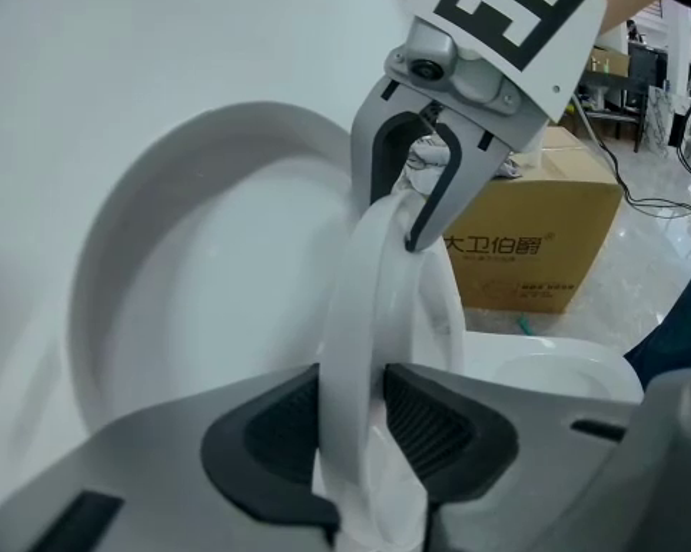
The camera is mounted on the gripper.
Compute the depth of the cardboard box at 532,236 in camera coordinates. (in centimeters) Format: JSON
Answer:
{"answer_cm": 53.8}
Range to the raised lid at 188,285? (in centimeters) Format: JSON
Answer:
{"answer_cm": 10.4}
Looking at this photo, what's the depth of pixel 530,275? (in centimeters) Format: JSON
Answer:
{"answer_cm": 64.6}
